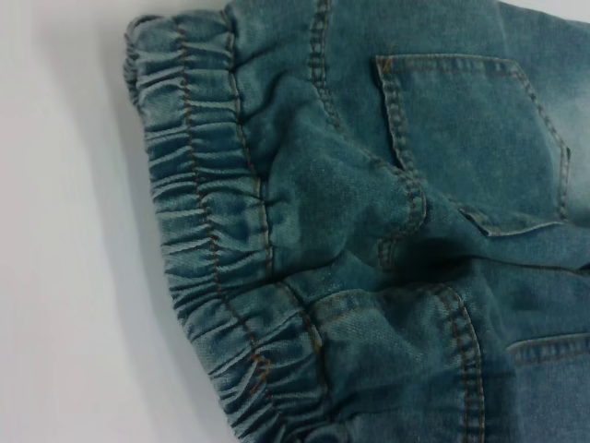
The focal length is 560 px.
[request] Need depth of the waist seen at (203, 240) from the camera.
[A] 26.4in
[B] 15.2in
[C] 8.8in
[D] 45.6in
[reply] C
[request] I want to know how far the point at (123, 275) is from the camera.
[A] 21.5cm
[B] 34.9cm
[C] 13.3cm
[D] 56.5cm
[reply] A
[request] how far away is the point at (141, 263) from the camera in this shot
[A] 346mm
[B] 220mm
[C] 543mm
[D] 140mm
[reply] B
